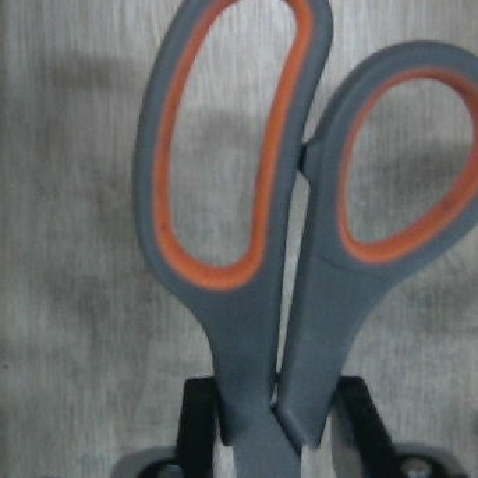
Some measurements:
Prompt: Determine the vertical component, in the gripper camera image, of the scissors's offset from the gripper's pointing line. In centimetres, please. Answer in a sentence.
Response: Measured in the wrist cam image, the scissors's vertical distance from the end effector's aim line is 4.2 cm up.

Prompt: does the gripper need to shift left to line up with the scissors
Return a boolean.
Response: false

Prompt: Looking at this photo, what's the depth of the scissors? In centimetres, please. Answer in a sentence.
Response: By my estimate, the scissors are 13.2 cm from the camera.

